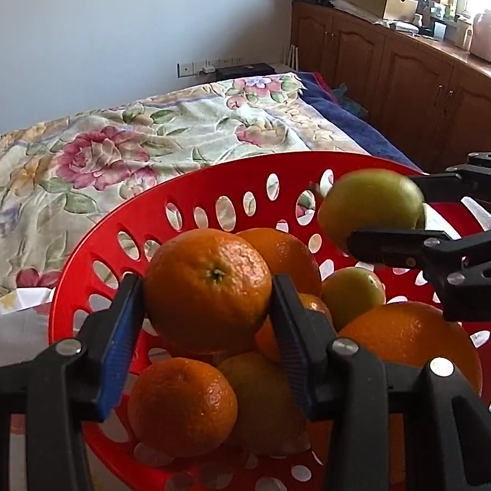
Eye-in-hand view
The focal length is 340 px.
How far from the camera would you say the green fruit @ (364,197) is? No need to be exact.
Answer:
about 17 cm
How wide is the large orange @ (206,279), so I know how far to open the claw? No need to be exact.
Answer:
about 4 cm
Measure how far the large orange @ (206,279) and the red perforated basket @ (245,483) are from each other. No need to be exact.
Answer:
about 11 cm
